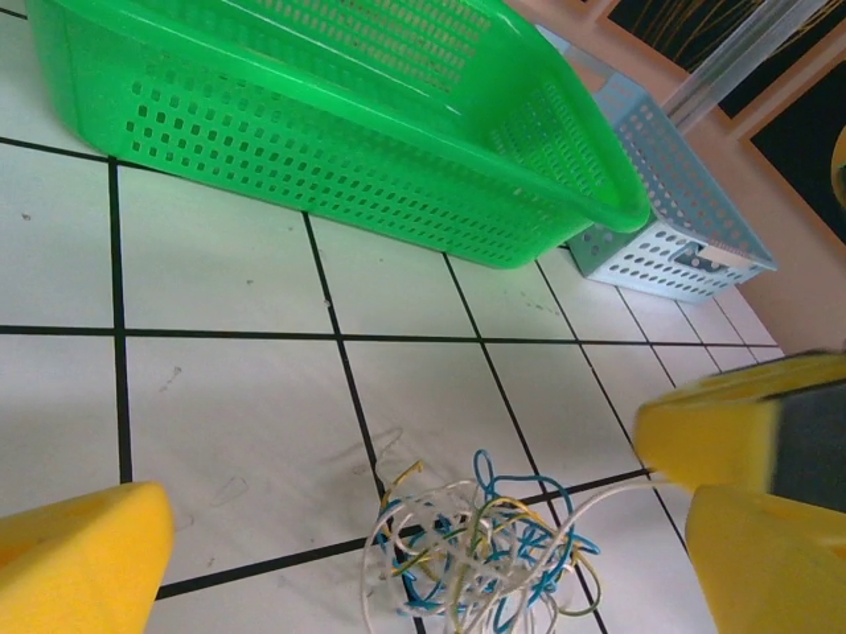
(1) From where the camera sits, is the green basket located at (x=269, y=85) closer or farther than the blue basket located at (x=697, y=247)? Return JSON.
Solution: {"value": "closer"}
(2) In the frame, is the green basket located at (x=269, y=85) to the right or to the left of the blue basket located at (x=697, y=247)? Return JSON.
Solution: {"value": "left"}
(3) To land on the blue basket located at (x=697, y=247), should the green basket located at (x=269, y=85) move up or down on screen? Return JSON.
Solution: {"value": "down"}
